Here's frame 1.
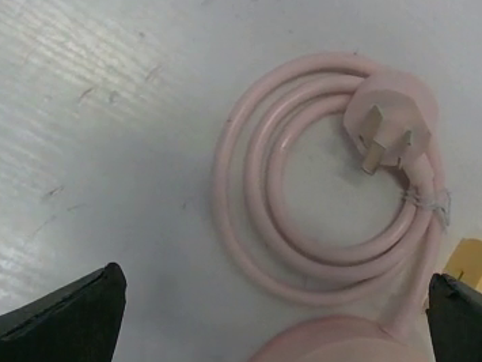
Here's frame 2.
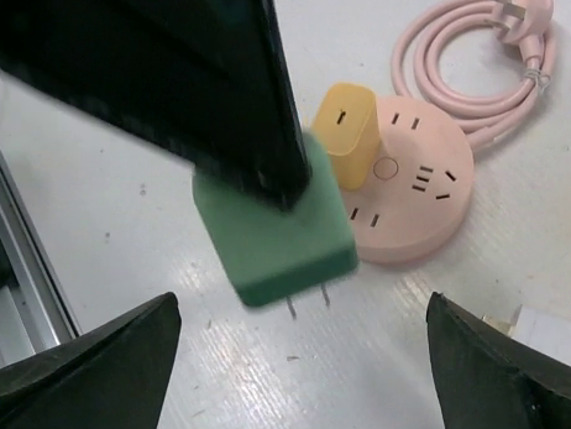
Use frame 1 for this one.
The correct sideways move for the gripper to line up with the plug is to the right.
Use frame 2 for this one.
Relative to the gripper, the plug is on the right.
